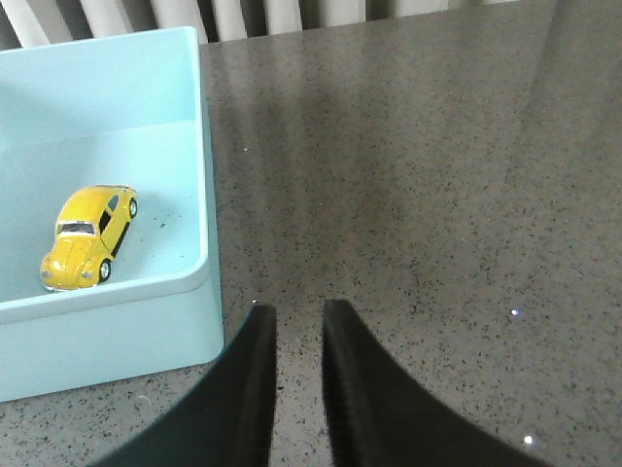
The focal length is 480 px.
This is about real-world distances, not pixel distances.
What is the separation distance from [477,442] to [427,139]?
44.7cm

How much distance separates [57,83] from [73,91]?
0.051 feet

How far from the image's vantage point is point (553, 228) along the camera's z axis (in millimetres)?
390

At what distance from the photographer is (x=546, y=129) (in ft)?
1.588

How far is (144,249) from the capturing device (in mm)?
400

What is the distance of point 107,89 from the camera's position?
1.618 feet

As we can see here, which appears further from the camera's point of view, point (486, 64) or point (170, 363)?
point (486, 64)

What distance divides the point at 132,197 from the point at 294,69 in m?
0.288

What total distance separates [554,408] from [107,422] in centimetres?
27.2

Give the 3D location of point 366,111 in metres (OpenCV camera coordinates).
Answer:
(0.061, -0.112, 0.531)

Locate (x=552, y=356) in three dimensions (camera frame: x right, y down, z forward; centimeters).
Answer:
(15.6, 9.4, 31.2)

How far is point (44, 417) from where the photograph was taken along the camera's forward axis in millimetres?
302

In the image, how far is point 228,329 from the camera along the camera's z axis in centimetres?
34.0

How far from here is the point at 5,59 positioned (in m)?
0.456

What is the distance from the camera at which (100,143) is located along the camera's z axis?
51.0 centimetres

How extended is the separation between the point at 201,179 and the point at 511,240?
0.250 metres

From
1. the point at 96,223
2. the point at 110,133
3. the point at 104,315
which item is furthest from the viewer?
the point at 110,133

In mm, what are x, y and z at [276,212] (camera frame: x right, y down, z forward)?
(-31, 1, 424)

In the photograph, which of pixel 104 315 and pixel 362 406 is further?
pixel 104 315

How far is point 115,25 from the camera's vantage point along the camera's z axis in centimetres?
63.3

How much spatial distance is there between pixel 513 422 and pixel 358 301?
0.404ft

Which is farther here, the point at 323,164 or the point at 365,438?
the point at 323,164

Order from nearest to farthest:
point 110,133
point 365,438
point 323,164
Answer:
point 365,438 → point 323,164 → point 110,133
